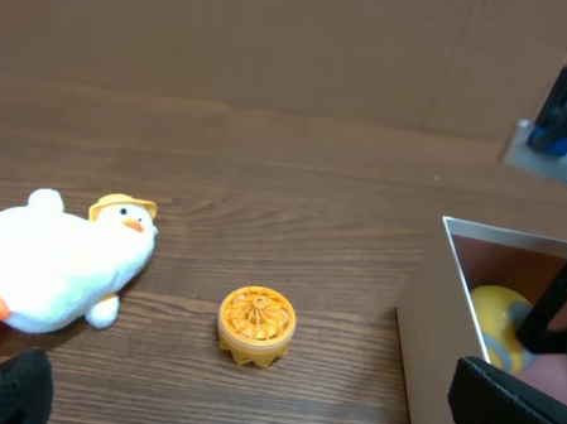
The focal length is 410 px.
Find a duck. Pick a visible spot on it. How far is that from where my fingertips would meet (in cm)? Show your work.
Where the fingertips would meet: pixel (250, 370), depth ≈ 9.5 cm
Duck: pixel (46, 263), depth ≈ 23.6 cm
Forward = object depth − fingertip depth = 23.6 − 9.5 = 14.1 cm
Right of the fingertips ≈ -11.9 cm
Down from the fingertips ≈ -1.2 cm
Total distance = √(forward² + right² + down²) = √(14.1² + (-11.9)² + (-1.2)²) = 18.5 cm
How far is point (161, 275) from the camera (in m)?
0.322
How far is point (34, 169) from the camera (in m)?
0.414
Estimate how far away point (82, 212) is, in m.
0.370
